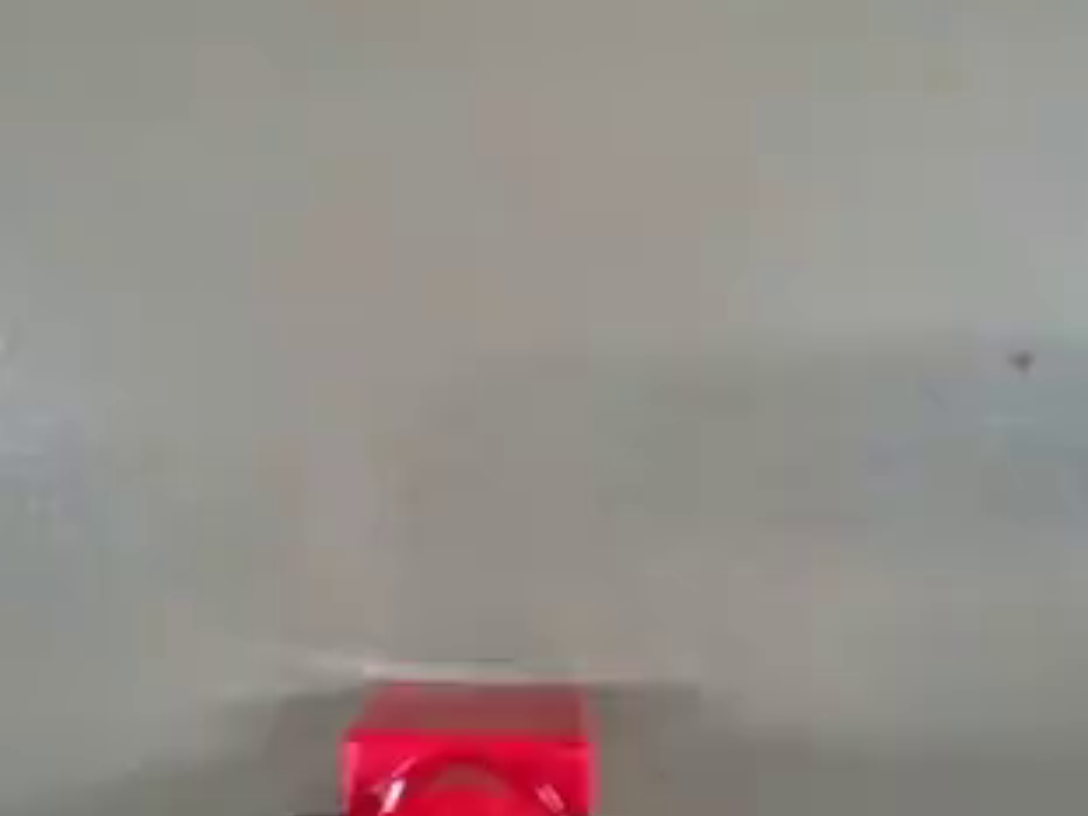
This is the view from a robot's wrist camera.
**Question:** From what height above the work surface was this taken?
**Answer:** 19.4 cm

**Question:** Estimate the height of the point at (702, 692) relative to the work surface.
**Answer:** 0.0 cm

